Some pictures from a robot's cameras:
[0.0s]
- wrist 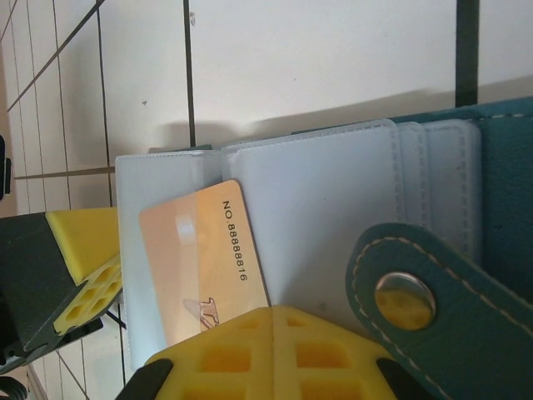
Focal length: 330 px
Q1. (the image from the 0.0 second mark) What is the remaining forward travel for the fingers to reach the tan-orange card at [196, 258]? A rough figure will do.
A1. 0.02 m.

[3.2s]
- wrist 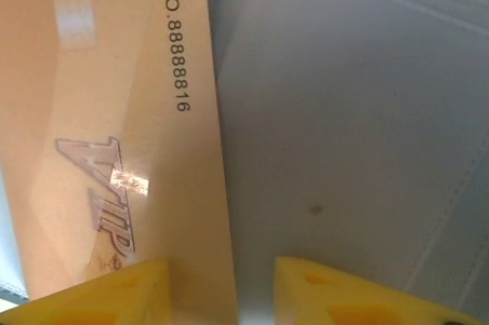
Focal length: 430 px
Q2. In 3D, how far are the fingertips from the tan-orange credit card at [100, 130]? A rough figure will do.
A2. 0.04 m.

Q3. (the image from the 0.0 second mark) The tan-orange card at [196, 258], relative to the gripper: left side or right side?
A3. Left.

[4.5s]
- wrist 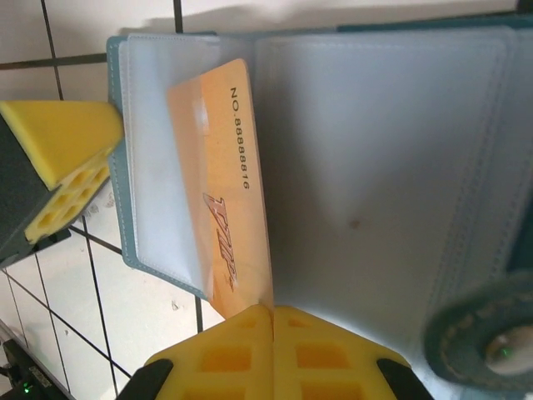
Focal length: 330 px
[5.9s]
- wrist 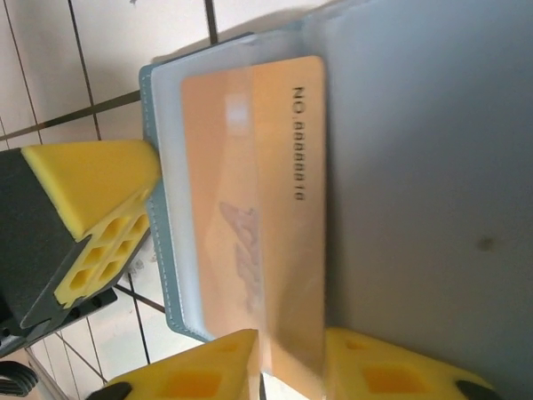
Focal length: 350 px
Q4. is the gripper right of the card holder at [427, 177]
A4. Nope.

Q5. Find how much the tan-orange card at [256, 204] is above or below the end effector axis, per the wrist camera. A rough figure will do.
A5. 0.03 m up.

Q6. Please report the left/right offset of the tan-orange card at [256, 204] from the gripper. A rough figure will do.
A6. 0.01 m left.

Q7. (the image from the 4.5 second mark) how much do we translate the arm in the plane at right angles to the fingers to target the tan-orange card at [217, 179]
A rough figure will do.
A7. 0.02 m left, 0.04 m up.

